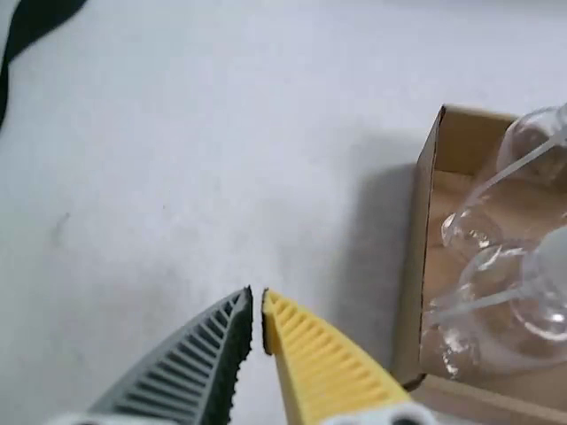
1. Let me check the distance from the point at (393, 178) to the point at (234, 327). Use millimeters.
Roughly 179mm.
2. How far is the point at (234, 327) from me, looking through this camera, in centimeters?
About 10.8cm from the camera.
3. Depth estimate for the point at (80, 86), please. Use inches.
Maybe 11.7in.
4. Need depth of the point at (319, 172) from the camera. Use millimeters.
It's roughly 259mm from the lens.
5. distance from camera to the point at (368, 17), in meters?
Roughly 0.338m.
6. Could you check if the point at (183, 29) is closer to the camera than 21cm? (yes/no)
no
